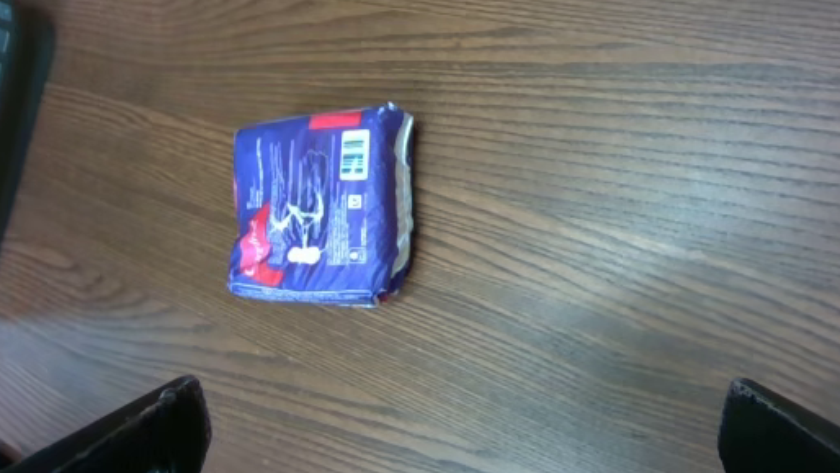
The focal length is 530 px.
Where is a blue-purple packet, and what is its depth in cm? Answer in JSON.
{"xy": [322, 164], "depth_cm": 34.4}
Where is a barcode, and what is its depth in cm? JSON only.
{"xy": [355, 138], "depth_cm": 33.9}
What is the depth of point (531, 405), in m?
0.34
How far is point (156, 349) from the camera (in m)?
0.46
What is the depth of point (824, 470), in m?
0.07
